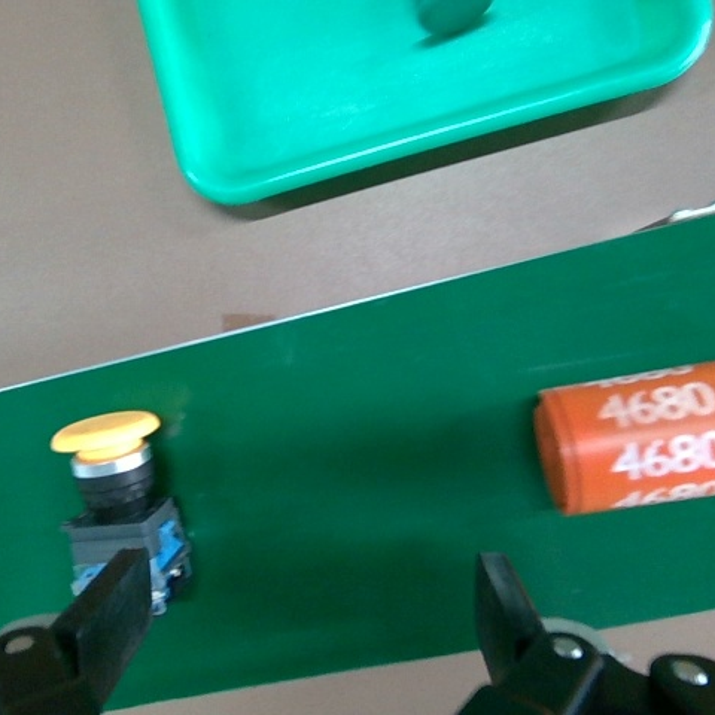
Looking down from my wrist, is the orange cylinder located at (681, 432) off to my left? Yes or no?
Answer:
No
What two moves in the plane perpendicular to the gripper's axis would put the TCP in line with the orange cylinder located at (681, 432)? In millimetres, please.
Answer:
Right: 116 mm, up: 34 mm
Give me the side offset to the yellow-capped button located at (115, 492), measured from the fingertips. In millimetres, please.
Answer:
Left: 83 mm
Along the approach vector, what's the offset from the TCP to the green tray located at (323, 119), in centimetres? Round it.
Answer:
About 15 cm
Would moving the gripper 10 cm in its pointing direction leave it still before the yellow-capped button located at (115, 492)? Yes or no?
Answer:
No
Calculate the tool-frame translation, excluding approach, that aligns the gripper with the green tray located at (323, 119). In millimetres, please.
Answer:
Left: 5 mm, up: 167 mm
